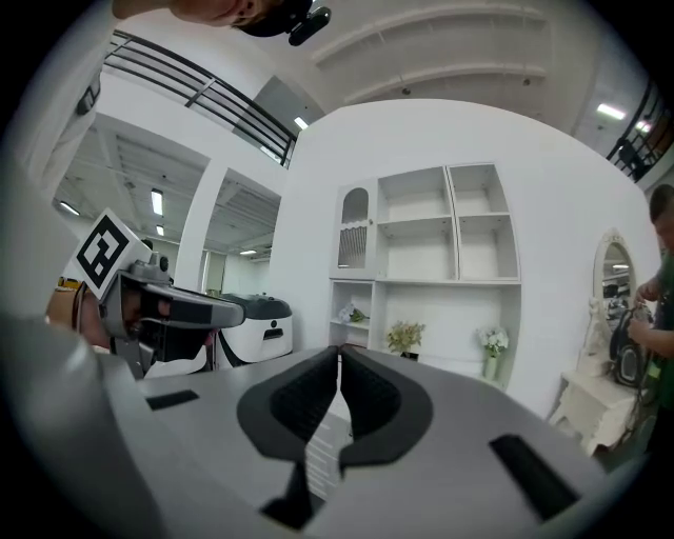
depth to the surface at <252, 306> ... 0.97 meters
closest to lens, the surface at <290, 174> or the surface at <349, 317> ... the surface at <349, 317>
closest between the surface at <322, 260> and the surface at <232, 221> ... the surface at <322, 260>
